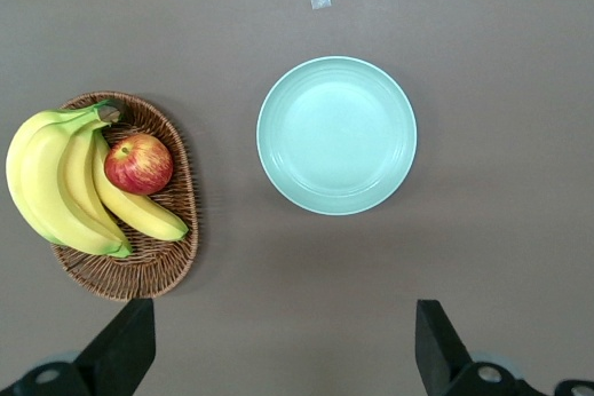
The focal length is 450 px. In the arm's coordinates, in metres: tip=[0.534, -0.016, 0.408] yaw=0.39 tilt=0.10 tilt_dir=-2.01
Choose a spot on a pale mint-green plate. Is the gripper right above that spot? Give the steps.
Pale mint-green plate: pixel (335, 136)
Spot straight below the gripper: (331, 138)
Gap right in the picture ≈ 0.005 m
Gap up in the picture ≈ 0.002 m
Picture right, in the arm's axes = (cos(yaw), sin(yaw)) = (cos(0.39), sin(0.39)) = (0.925, 0.380)
Picture up, in the arm's axes = (-sin(yaw), cos(yaw)) = (-0.380, 0.925)
Move = gap right × picture right + gap up × picture up = 0.005 × (0.925, 0.380) + 0.002 × (-0.380, 0.925) = (0.004, 0.004) m
Goal = tip + move = (0.534, -0.016) + (0.004, 0.004) = (0.538, -0.012) m
Length of the move = √(0.004² + 0.004²) = 0.006 m
Lined up (within 0.02 m)? 0.006 < 0.02, so yes
